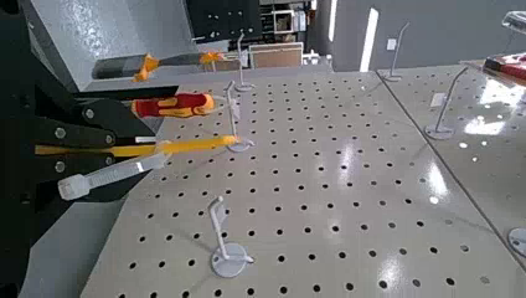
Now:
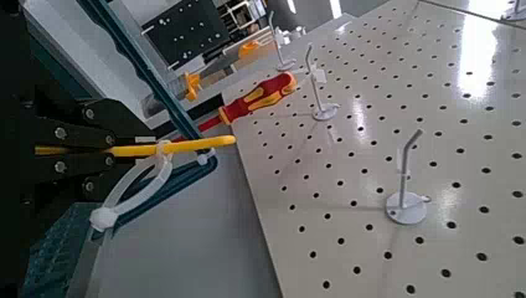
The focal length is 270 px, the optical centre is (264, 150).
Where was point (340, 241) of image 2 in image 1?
[161, 264]
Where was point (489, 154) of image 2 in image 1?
[324, 244]
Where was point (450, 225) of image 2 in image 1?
[250, 291]
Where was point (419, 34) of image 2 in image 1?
[360, 112]
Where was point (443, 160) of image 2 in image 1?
[289, 232]
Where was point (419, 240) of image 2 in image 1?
[218, 293]
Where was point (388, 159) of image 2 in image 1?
[251, 211]
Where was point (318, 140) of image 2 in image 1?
[214, 167]
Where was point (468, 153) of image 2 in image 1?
[311, 235]
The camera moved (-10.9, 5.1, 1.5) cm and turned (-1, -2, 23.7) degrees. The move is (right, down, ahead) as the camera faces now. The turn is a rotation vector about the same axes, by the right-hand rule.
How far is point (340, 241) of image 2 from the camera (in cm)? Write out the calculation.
Same point in image 1: (161, 264)
Lens distortion: small
Without the rotation = (161, 264) rotated by (1, 2, -23.7) degrees = (224, 287)
Disparity in x = 224 − 340 = -116 px
Pixels from centre = 224 − 264 = -40 px
Depth = (focal length × move right − pixels from centre × move ahead) / disparity = (270 × (-10.9) − (-40) × 1.5) / (-116) = (-2943 − (-60)) / (-116) = -2883 / (-116) = 24.9 cm
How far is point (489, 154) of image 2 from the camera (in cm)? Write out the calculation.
Same point in image 1: (324, 244)
Lens distortion: small
Without the rotation = (324, 244) rotated by (1, 2, -23.7) degrees = (365, 206)
Disparity in x = 365 − 489 = -124 px
Pixels from centre = 365 − 264 = 101 px
Depth = (focal length × move right − pixels from centre × move ahead) / disparity = (270 × (-10.9) − 101 × 1.5) / (-124) = (-2943 − 151.5) / (-124) = -3094.5 / (-124) = 25.0 cm
